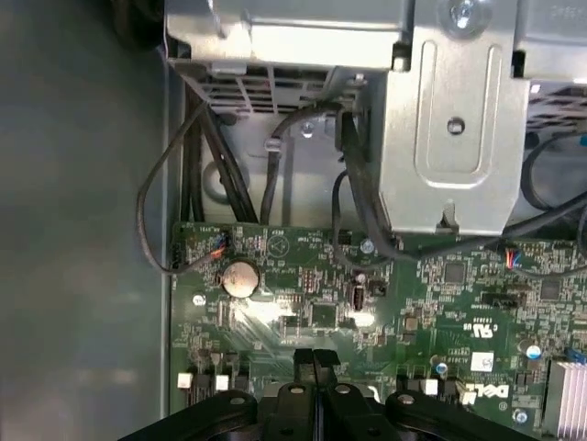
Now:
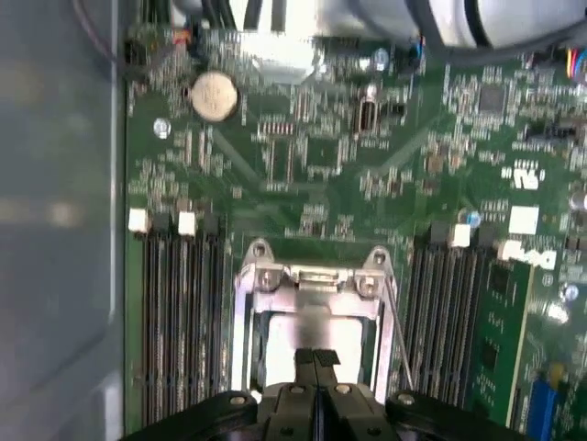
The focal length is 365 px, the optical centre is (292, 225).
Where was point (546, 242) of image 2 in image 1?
[500, 377]
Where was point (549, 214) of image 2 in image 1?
[502, 357]
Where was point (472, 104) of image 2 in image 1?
[440, 276]
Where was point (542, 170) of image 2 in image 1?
[495, 324]
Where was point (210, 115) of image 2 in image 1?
[237, 293]
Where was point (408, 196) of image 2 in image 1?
[391, 345]
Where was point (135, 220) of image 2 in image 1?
[182, 379]
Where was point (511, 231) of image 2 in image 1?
[472, 369]
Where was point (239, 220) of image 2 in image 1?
[260, 366]
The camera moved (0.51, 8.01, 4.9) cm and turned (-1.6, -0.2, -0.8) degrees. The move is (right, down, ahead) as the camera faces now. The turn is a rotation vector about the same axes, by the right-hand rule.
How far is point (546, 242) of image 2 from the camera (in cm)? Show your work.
In image 1: (500, 377)
Lens distortion: small
With the camera's turn undone = (500, 377) rotated by (1.6, 0.2, 0.8) degrees = (497, 368)
Shift in y = 368 - 242 = 126 px
Pixels from centre = 368 - 225 = 143 px
Depth = (focal length × move down - pixels from centre × move ahead) / shift = (365 × 8.01 - 143 × 4.9) / 126 = (2923.65 - 700.7) / 126 = 2222.95 / 126 = 17.6 cm
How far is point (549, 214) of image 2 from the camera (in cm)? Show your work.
In image 1: (502, 357)
Lens distortion: small
With the camera's turn undone = (502, 357) rotated by (1.6, 0.2, 0.8) degrees = (500, 349)
Shift in y = 349 - 214 = 135 px
Pixels from centre = 349 - 225 = 124 px
Depth = (focal length × move down - pixels from centre × move ahead) / shift = (365 × 8.01 - 124 × 4.9) / 135 = (2923.65 - 607.6) / 135 = 2316.05 / 135 = 17.2 cm
